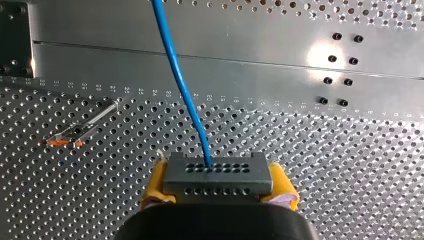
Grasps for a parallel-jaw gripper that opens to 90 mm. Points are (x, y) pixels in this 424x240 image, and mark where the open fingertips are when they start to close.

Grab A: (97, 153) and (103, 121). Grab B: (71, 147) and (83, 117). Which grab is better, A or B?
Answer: B

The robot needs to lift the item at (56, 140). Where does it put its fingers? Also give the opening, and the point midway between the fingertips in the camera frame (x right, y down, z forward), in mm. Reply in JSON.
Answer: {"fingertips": [[75, 149], [81, 117]], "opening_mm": 39, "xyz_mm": [-151, 5, 338]}

